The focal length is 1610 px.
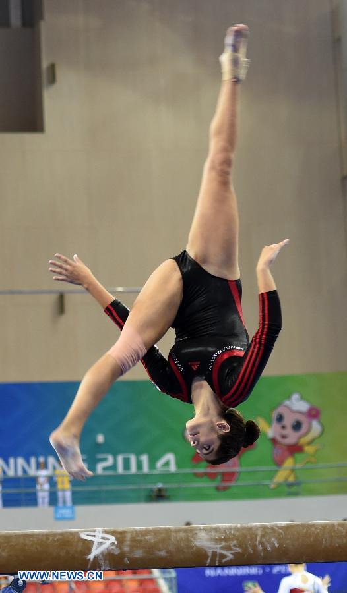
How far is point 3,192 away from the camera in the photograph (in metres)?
21.8

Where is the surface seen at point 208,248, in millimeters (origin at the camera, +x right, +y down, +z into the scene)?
(168, -236, 7848)

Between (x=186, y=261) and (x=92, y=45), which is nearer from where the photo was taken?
(x=186, y=261)

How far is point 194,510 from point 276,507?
3.84 feet

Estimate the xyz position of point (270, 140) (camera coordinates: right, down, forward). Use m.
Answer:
(1.39, -2.24, 23.12)

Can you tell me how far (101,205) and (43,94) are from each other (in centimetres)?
173

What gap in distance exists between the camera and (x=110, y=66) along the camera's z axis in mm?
22578

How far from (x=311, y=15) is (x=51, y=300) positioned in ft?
19.7

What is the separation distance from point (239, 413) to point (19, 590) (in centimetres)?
453

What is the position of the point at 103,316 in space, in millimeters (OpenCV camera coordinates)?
(-942, 272, 21859)

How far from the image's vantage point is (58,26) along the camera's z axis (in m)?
22.4

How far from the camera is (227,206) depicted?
7898 mm

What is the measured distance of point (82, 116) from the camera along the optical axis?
73.2 ft

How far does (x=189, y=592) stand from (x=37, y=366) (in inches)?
245

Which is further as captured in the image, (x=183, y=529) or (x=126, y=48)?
(x=126, y=48)

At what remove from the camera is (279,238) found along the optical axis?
22.6m

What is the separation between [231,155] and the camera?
793cm

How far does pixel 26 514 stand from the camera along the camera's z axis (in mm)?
19266

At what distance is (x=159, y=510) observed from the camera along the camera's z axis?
1986 centimetres

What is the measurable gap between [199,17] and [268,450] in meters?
6.37
